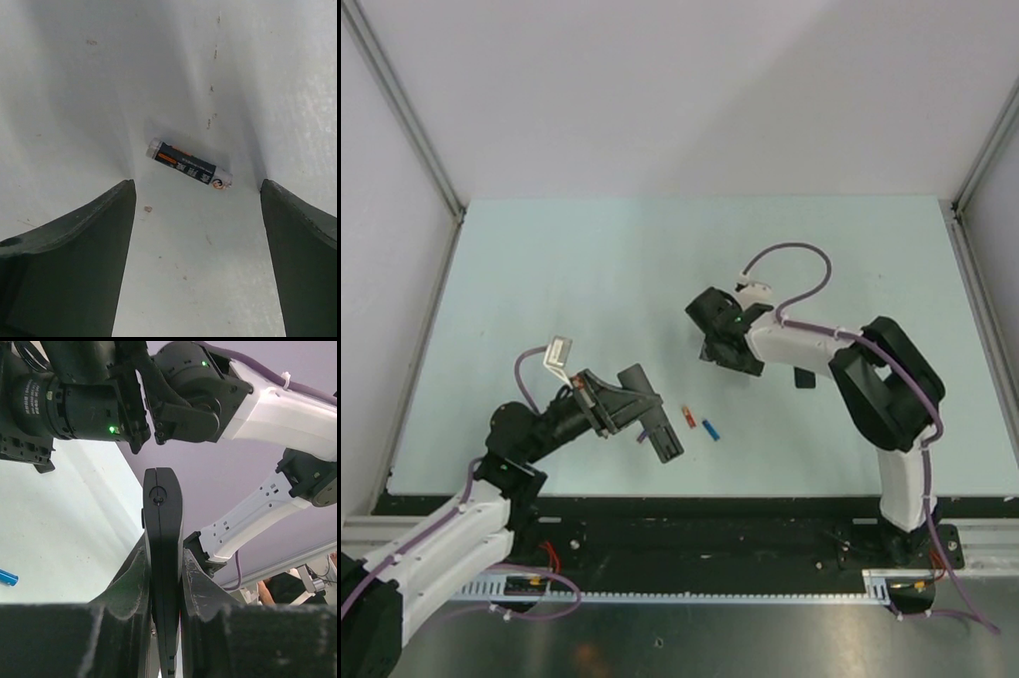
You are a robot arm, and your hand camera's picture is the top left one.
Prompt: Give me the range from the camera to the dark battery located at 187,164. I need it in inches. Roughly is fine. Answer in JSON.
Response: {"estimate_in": 6}

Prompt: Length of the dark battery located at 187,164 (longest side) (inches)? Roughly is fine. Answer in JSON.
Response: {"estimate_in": 2}

